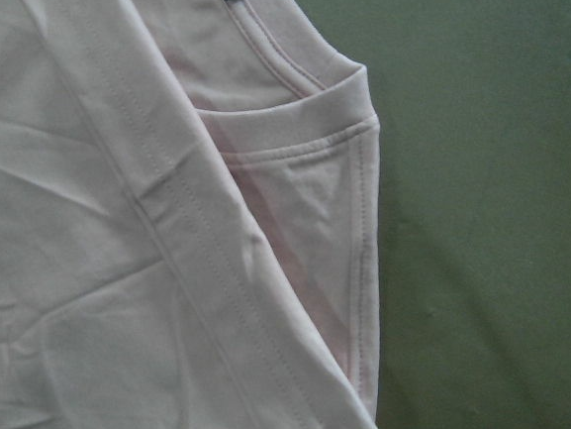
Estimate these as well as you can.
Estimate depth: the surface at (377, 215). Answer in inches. 7.1 inches
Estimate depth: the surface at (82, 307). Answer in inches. 7.1 inches
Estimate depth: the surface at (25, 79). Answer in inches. 7.2 inches
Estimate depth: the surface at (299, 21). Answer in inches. 7.1 inches
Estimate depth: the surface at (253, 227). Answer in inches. 7.0 inches
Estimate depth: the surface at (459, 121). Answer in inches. 7.0 inches
